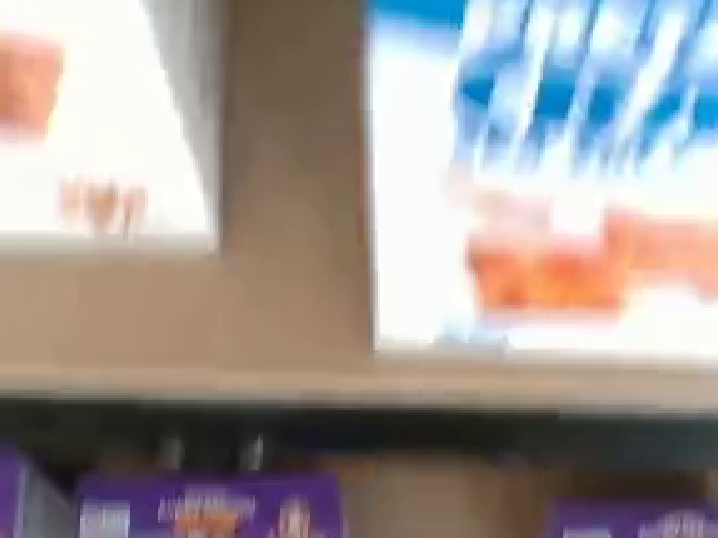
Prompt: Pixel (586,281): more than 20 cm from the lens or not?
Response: Yep

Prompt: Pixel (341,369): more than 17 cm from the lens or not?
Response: Yep

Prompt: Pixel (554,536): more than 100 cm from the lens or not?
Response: Nope

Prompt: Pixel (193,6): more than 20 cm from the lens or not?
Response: Yep

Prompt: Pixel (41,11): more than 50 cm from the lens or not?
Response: Nope

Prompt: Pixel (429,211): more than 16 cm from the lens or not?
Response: Yep

